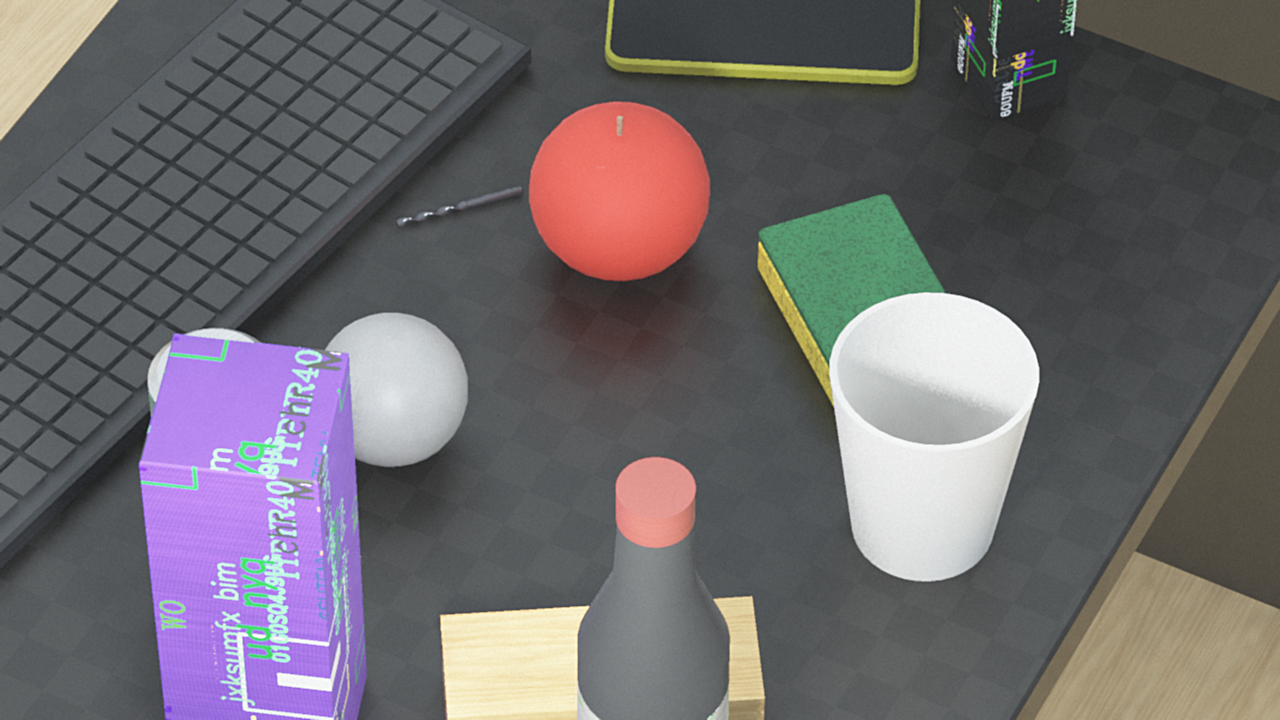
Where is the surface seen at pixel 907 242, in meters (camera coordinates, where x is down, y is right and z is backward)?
(-0.052, 0.119, -2.306)

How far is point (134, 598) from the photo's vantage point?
2.20 meters

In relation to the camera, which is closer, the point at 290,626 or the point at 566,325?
the point at 290,626

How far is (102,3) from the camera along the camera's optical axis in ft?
10.91

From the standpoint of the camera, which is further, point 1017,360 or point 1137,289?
point 1137,289

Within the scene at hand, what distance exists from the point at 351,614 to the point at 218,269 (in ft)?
0.84

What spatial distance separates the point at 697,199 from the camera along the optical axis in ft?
7.51

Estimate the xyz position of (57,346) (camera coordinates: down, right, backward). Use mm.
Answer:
(-6, -257, -2278)

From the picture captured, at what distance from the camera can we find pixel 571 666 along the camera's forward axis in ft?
6.98

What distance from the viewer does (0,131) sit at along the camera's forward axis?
325.2cm

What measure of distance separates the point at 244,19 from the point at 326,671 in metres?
0.45

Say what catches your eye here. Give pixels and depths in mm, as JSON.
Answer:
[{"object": "cup", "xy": [930, 399], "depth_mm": 2219}, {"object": "bottle", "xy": [653, 612], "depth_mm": 1976}]

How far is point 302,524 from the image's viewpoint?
199.6 cm

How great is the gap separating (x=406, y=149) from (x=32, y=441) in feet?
0.77

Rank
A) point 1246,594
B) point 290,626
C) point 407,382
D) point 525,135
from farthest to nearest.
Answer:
point 1246,594 → point 525,135 → point 407,382 → point 290,626

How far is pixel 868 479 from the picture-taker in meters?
2.16

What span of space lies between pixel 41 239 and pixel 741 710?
0.41 meters

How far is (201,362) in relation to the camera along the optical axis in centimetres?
201.5
